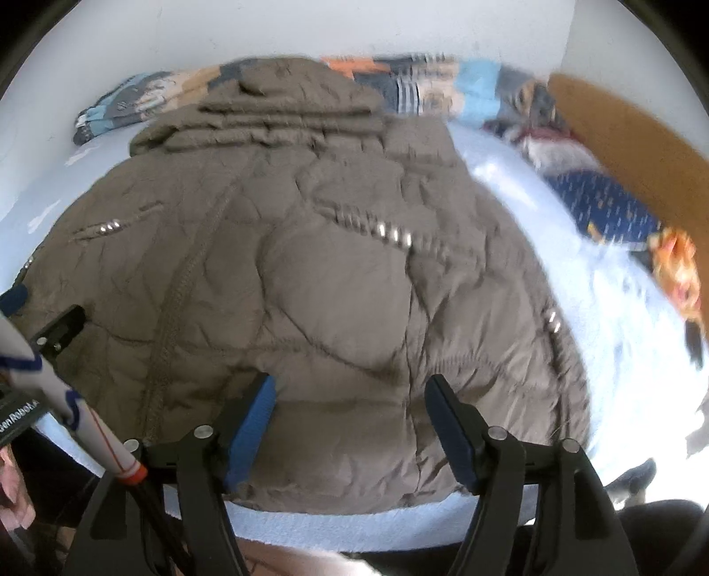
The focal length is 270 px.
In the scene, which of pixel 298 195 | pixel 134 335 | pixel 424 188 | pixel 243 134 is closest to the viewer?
pixel 134 335

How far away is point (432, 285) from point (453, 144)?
31.0 centimetres

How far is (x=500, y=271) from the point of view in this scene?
169 millimetres

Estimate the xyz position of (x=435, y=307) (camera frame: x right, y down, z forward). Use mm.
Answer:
(49, 1, 150)

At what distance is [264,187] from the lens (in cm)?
20.3

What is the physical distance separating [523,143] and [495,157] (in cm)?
25.7

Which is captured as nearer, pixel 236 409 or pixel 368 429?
pixel 236 409

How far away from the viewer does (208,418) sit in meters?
0.11

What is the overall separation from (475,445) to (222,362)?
0.394 feet

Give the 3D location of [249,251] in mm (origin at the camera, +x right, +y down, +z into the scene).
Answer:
(-64, -35, 163)

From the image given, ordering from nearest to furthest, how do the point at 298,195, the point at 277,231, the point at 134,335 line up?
the point at 134,335 < the point at 277,231 < the point at 298,195

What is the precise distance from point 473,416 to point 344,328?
79mm

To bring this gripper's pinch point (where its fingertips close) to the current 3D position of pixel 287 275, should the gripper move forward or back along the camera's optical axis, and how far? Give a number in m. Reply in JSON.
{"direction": "forward", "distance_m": 0.023}

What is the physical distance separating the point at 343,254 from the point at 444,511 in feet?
0.59

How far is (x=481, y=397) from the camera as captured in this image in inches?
4.89

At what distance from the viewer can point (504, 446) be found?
6.3 cm

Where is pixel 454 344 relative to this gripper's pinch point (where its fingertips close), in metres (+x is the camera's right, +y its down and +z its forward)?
(0.056, -0.016, 0.010)

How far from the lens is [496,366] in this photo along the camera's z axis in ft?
0.43

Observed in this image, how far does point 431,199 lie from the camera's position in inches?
8.34

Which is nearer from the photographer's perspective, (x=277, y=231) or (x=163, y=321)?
(x=163, y=321)

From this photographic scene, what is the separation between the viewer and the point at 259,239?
0.554 feet

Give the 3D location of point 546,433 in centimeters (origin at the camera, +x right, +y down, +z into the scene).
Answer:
(11.6, 7.5, 11.7)

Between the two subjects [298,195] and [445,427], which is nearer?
[445,427]

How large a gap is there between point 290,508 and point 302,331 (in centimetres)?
9.7

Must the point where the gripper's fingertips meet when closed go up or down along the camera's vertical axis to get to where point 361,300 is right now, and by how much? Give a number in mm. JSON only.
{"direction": "up", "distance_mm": 40}

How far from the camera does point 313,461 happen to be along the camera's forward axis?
0.10 m

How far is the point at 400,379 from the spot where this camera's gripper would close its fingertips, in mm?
24
